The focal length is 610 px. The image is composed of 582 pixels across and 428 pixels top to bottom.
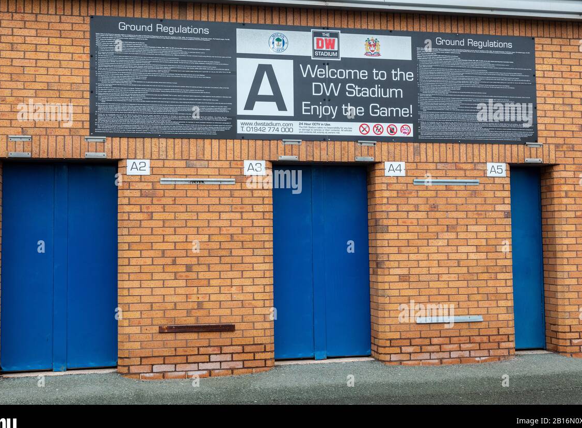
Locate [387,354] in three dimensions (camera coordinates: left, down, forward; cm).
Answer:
(-108, 157, 686)

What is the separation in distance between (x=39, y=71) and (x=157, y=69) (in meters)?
1.20

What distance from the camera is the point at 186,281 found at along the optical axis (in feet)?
21.1

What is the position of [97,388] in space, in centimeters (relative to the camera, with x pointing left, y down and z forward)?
(190, 171, 598)

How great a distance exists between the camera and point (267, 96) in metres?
6.71

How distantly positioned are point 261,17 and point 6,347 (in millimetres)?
4521

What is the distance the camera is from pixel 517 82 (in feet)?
24.0

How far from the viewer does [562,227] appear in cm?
734

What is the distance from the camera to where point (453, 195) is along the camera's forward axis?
7.08m

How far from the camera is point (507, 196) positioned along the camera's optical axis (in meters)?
7.23

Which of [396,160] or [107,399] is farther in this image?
[396,160]

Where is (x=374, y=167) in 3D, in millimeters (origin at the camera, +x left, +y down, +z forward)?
(-955, -537, 7030)

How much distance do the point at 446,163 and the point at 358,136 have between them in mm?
1077

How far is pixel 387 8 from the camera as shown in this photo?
690 centimetres

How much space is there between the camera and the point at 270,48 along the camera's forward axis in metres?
6.77

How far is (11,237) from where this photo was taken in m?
6.47

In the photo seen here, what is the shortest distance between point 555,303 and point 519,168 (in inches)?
66.1

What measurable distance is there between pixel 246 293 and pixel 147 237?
1.21 m

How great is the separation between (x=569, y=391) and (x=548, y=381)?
0.30m
